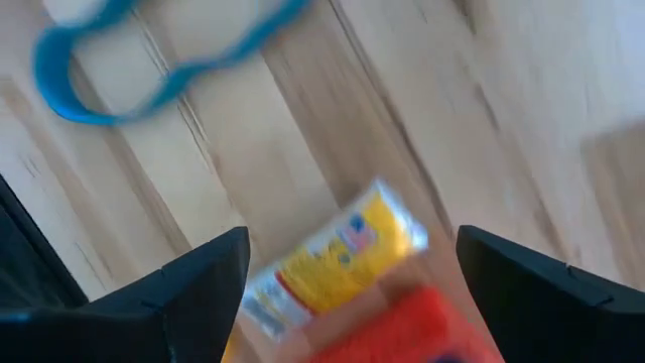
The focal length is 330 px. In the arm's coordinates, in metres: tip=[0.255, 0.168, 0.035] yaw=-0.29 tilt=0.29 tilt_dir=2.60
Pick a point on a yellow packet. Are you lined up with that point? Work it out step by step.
Yellow packet: at (375, 235)
Spot straight below the gripper: (370, 212)
Gap right in the image ≈ 0.003 m
Gap up in the image ≈ -0.010 m
Image right, in the arm's axes = (cos(yaw), sin(yaw)) = (cos(-0.29), sin(-0.29)) = (0.958, -0.286)
Image up, in the arm's axes = (-sin(yaw), cos(yaw)) = (0.286, 0.958)
Move = gap right × image right + gap up × image up = 0.003 × (0.958, -0.286) + (-0.010) × (0.286, 0.958) = (0.000, -0.010) m
New position = tip + move = (0.255, 0.168) + (0.000, -0.010) = (0.255, 0.158) m
Distance to move = √(0.000² + (-0.010)²) = 0.010 m
Lined up (within 0.02 m)? 0.010 < 0.02, so yes
